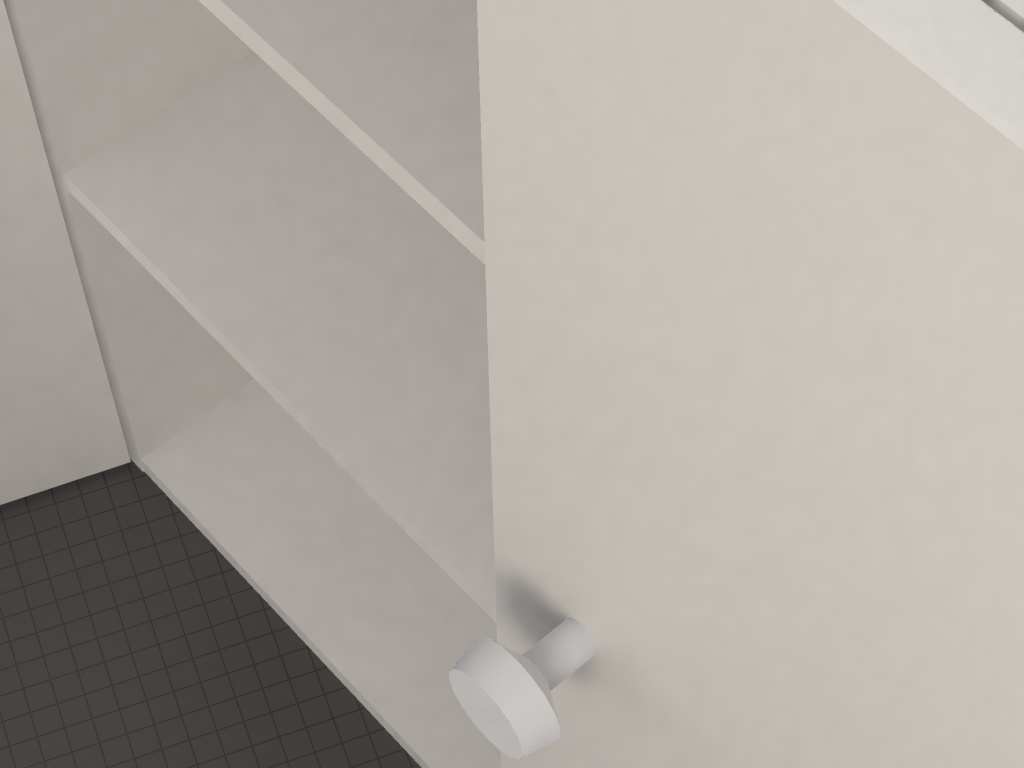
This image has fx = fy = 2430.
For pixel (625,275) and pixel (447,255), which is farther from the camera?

Pixel (447,255).

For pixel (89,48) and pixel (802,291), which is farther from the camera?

Pixel (89,48).

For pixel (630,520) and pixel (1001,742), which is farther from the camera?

Pixel (630,520).

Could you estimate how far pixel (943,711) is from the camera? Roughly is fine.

41 cm.

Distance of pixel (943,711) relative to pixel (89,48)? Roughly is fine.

35 cm.

